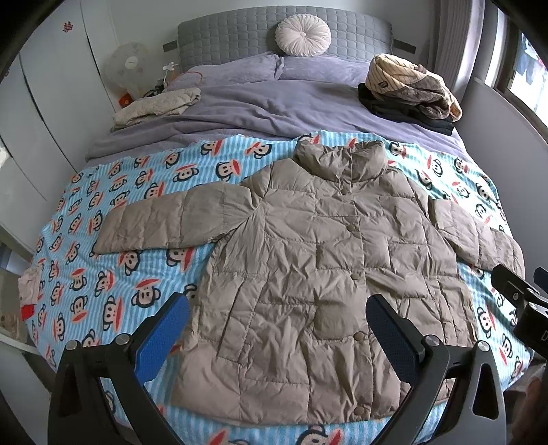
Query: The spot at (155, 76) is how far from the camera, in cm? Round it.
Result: The camera is 115 centimetres from the spot at (155, 76).
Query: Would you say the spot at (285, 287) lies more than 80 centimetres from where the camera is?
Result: No
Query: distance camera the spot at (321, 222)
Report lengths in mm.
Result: 412 millimetres from the camera.
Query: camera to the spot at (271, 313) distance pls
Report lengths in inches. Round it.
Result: Roughly 12 inches.
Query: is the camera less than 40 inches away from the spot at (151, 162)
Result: Yes
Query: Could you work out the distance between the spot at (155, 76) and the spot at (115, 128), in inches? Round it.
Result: Estimated: 36 inches.
